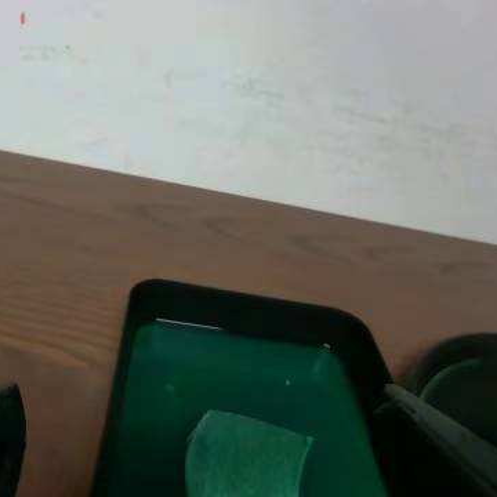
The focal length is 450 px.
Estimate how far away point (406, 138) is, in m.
0.581
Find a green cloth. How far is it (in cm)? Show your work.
Position in the image: (246, 454)
Endpoints: (186, 451), (301, 470)
Apparent size = sqrt((301 - 186)^2 + (470 - 451)^2) = 117 px
Physical size ≈ 6.2 cm
Distance from the camera = focal length * physical size / apparent size = 450 * 6.2 / 117 = 23.8 cm
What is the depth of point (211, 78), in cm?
53.8
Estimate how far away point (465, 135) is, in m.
0.581
